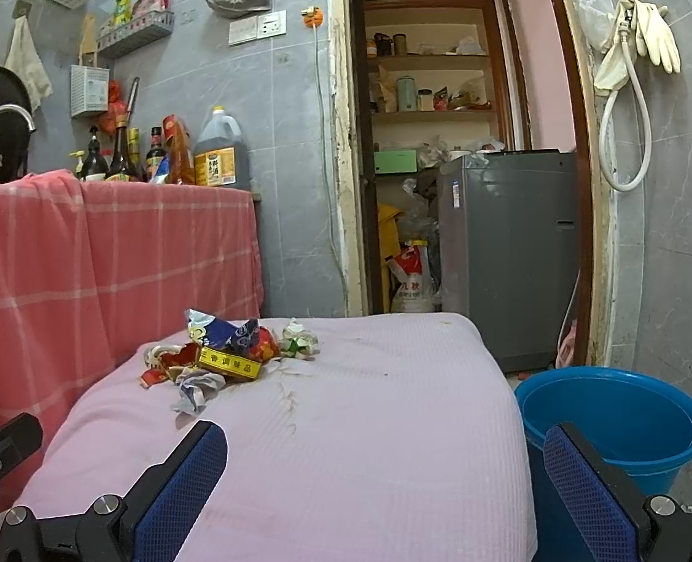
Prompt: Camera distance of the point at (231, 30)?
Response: The point at (231, 30) sits about 882 millimeters away.

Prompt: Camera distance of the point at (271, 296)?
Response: The point at (271, 296) sits about 998 millimeters away.

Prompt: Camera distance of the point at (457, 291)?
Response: The point at (457, 291) sits about 1460 millimeters away.

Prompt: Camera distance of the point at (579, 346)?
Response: The point at (579, 346) sits about 1008 millimeters away.

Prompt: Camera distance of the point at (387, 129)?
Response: The point at (387, 129) sits about 2122 millimeters away.

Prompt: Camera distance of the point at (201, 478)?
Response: The point at (201, 478) sits about 89 millimeters away.

